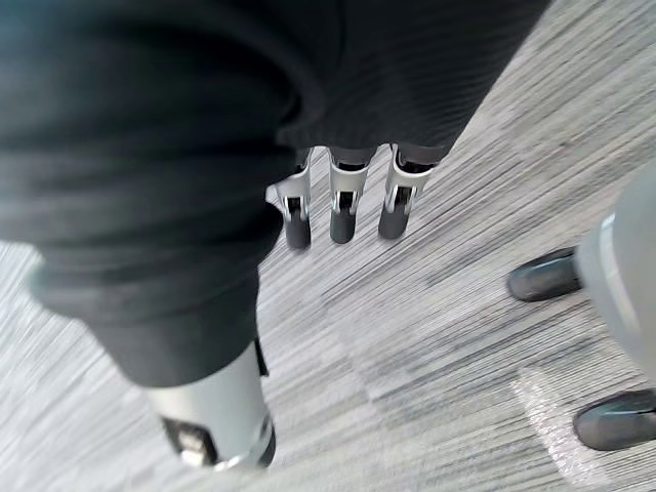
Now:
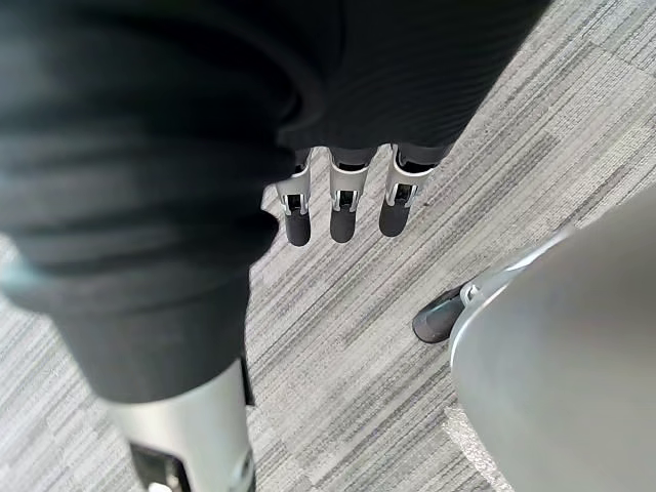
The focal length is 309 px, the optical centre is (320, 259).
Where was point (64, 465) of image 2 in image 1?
hidden
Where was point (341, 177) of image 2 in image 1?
on the gripper
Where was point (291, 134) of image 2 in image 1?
on the gripper
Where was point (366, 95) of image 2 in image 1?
on the gripper
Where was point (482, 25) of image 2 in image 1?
on the gripper
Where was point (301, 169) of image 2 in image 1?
on the gripper
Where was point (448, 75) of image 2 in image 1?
on the gripper
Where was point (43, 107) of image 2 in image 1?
on the gripper
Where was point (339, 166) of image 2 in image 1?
on the gripper
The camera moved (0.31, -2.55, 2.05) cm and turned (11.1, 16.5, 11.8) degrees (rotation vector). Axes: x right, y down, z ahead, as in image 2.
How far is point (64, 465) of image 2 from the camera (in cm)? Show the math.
Same point in image 1: hidden, so can't triangulate
Estimated depth ≈ 71.6 cm
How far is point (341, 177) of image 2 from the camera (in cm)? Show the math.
Same point in image 1: it moves with the camera, so can't triangulate
Estimated depth ≈ 14.7 cm
